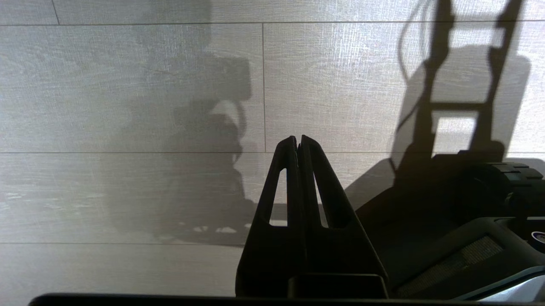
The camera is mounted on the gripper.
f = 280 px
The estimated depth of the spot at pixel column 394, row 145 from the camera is 44.9 centimetres.
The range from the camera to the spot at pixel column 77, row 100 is 43.2 centimetres.
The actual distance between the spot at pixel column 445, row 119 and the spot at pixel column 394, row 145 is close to 8.4 centimetres.
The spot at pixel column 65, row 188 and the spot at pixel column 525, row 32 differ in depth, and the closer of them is the spot at pixel column 525, row 32.
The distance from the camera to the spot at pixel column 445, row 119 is 43.0 centimetres.
